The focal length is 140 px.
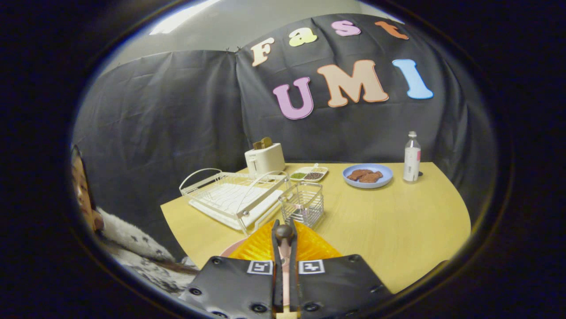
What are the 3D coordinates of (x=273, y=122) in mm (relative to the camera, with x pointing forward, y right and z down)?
(977, -97, -348)

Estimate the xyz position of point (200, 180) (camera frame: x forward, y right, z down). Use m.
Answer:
(0.834, -0.571, 0.116)

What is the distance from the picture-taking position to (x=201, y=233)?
31.8 centimetres

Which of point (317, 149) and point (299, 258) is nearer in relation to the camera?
point (299, 258)

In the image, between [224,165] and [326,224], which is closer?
[326,224]

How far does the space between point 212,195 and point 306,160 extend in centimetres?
62.4

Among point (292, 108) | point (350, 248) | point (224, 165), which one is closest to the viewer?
point (350, 248)

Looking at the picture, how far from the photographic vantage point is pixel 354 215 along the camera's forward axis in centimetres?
32.1

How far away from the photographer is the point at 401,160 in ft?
1.981

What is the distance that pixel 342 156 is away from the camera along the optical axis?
81.4 cm

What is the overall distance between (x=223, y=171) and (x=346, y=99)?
96.5 centimetres

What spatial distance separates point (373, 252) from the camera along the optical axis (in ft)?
0.609

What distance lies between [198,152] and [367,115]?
1.047 m

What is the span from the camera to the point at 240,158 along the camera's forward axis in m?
1.093

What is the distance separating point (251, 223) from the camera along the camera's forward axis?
351mm

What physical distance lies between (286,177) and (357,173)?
11.70 inches

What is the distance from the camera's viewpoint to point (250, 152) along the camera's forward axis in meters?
0.660

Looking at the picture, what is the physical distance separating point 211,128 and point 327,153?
2.646 ft

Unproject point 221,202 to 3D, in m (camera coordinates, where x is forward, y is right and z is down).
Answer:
(0.498, -0.252, 0.162)

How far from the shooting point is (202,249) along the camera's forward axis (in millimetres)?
253

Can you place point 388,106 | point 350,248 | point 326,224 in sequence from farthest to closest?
point 388,106 > point 326,224 > point 350,248

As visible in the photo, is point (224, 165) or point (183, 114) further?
point (224, 165)

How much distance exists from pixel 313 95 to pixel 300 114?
16.9 centimetres
